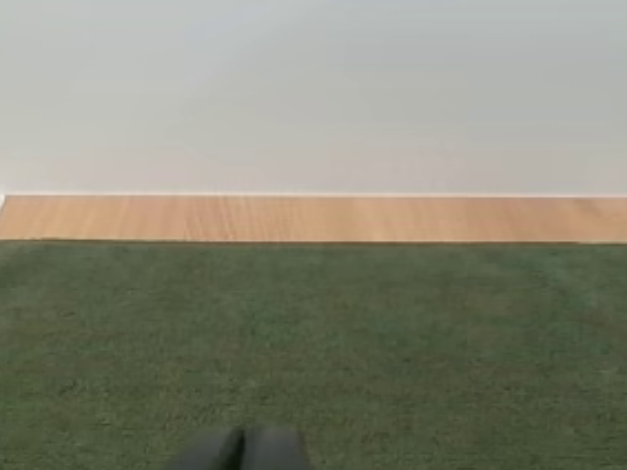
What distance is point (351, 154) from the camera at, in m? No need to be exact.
0.49 meters

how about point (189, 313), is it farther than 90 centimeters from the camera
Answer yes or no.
No

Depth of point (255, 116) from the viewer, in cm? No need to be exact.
47 centimeters

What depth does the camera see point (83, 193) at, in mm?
492 millimeters

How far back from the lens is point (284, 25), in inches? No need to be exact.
18 inches

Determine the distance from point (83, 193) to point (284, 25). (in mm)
150 millimeters

